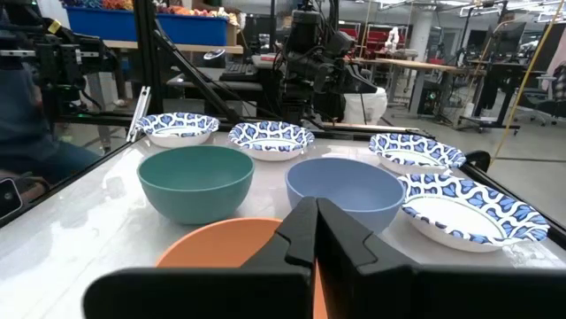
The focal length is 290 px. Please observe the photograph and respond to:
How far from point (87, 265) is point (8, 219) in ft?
0.503

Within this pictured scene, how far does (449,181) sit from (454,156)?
0.492ft

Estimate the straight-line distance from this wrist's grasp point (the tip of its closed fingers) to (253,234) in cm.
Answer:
17.3

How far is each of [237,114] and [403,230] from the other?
53.2 cm

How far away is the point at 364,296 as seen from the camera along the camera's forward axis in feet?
0.174

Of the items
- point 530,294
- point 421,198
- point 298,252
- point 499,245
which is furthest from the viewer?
point 421,198

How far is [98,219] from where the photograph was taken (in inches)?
14.74

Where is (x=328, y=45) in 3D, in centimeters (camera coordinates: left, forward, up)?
(-8.5, 59.4, 24.2)

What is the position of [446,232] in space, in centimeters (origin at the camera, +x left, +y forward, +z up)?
(-19.6, 35.0, -8.9)

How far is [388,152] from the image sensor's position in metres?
0.652

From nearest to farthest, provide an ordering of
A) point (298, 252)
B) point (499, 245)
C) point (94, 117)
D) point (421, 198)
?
point (298, 252) < point (499, 245) < point (421, 198) < point (94, 117)

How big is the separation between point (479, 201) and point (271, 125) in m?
0.438

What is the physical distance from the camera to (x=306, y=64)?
62.1cm

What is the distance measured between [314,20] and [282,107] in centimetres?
24.0

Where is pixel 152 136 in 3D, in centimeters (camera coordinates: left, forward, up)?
(28.0, 58.3, 5.0)

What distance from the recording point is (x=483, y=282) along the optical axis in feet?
0.108

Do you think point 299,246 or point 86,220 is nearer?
point 299,246

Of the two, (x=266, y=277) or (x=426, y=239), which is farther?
(x=426, y=239)

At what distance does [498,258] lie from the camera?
35.4 cm

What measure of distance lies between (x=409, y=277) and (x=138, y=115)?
0.733m

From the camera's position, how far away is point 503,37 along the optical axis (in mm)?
3517

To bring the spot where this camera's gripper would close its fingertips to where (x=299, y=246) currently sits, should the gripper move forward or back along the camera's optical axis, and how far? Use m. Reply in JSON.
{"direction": "back", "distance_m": 0.043}

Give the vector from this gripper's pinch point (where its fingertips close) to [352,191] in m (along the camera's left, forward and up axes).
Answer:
(-0.084, 0.308, -0.025)

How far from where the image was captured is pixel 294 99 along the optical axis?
73.4cm

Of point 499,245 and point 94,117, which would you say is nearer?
point 499,245

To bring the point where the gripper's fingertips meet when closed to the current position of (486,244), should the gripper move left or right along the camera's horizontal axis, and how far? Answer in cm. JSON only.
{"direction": "right", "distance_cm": 22.6}

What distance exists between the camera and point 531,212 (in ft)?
1.250
